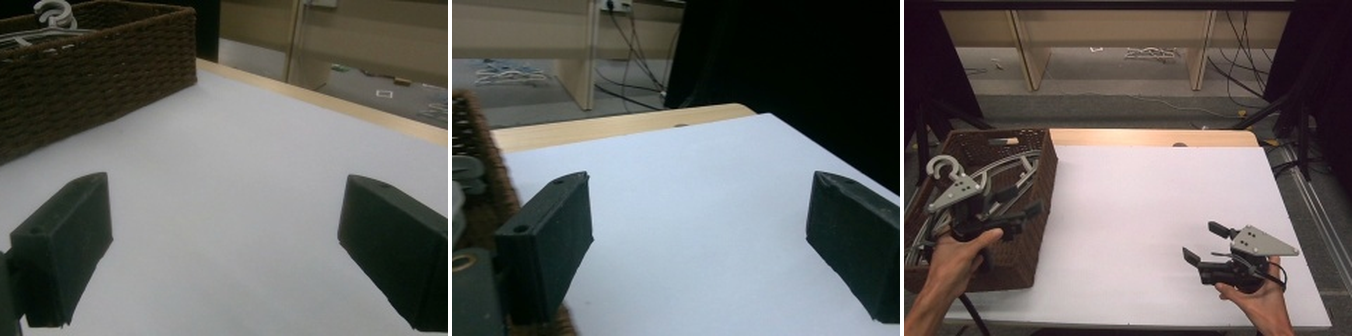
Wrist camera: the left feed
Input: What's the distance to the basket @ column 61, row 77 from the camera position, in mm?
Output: It's about 353 mm away.
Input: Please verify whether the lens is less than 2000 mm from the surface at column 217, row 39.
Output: yes
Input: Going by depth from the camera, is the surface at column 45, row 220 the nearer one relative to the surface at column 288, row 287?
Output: yes
